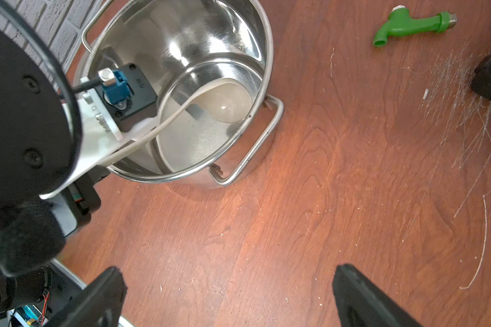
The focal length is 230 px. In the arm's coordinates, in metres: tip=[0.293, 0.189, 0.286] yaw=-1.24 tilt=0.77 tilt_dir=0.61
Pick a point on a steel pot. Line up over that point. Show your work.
Steel pot: pixel (191, 30)
Where the gripper would land: (278, 235)
Gap right in the image ≈ -0.134 m
Gap up in the image ≈ 0.327 m
Image right, in the arm's axes = (cos(yaw), sin(yaw)) = (cos(-1.24), sin(-1.24)) = (0.325, -0.946)
Image up, in the arm's axes = (-sin(yaw), cos(yaw)) = (0.946, 0.325)
Move = gap right × image right + gap up × image up = -0.134 × (0.325, -0.946) + 0.327 × (0.946, 0.325) = (0.266, 0.233) m
Goal = tip + move = (0.293, 0.189) + (0.266, 0.233) = (0.559, 0.422) m
Length of the move = √(0.266² + 0.233²) = 0.354 m
Lined up to begin with (within 0.02 m)? 0.354 ≥ 0.02, so no
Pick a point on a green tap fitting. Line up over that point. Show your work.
Green tap fitting: pixel (399, 26)
Where the gripper would land: (278, 235)
Gap right in the image ≈ 0.207 m
Gap up in the image ≈ 0.301 m
Image right, in the arm's axes = (cos(yaw), sin(yaw)) = (cos(-1.24), sin(-1.24)) = (0.325, -0.946)
Image up, in the arm's axes = (-sin(yaw), cos(yaw)) = (0.946, 0.325)
Move = gap right × image right + gap up × image up = 0.207 × (0.325, -0.946) + 0.301 × (0.946, 0.325) = (0.352, -0.098) m
Goal = tip + move = (0.293, 0.189) + (0.352, -0.098) = (0.645, 0.091) m
Length of the move = √(0.352² + (-0.098)²) = 0.365 m
Lined up to begin with (within 0.02 m)? 0.365 ≥ 0.02, so no
